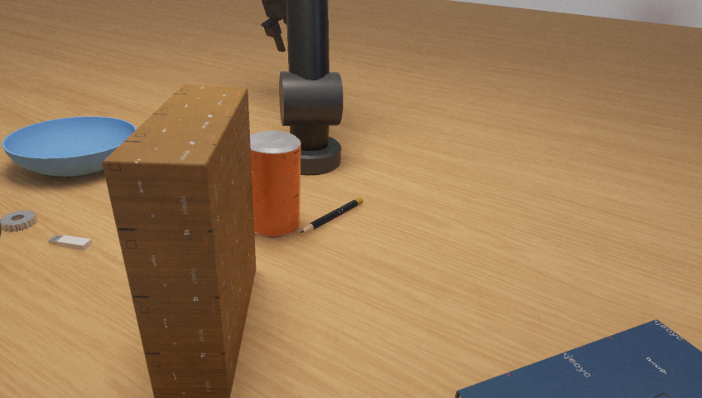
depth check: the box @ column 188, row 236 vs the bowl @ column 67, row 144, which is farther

Between the bowl @ column 67, row 144 and the box @ column 188, row 236, the one that lies farther from the camera is the bowl.

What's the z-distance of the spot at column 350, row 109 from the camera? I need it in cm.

Looking through the camera, the spot at column 350, row 109 is about 105.4 centimetres away.

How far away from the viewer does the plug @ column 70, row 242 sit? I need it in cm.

The plug @ column 70, row 242 has a depth from the camera of 51.5 centimetres.

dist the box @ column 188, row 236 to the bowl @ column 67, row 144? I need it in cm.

In the real scene, the box @ column 188, row 236 and the bowl @ column 67, row 144 are separated by 60.3 centimetres, point to point.

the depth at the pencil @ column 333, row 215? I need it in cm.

The picture puts the pencil @ column 333, row 215 at a depth of 60.6 centimetres.

